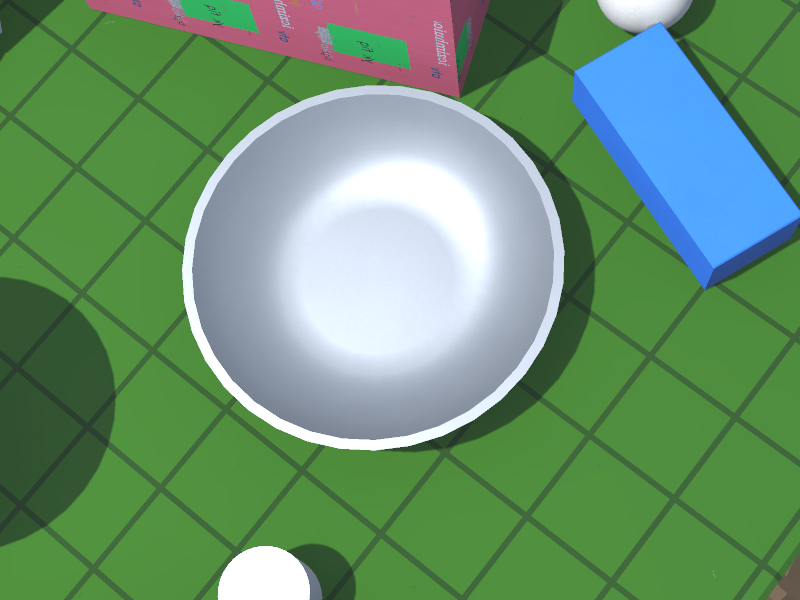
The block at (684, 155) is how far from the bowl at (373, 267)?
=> 10.0 centimetres.
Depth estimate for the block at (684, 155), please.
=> 40.7 centimetres.
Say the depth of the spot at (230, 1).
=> 42.4 centimetres.
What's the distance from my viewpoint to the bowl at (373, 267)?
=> 42.4 centimetres.
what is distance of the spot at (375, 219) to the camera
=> 42.8 centimetres.
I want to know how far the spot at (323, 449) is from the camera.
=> 41.3 centimetres.
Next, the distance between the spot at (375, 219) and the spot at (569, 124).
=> 6.9 centimetres.
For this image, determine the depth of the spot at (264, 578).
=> 37.8 centimetres.
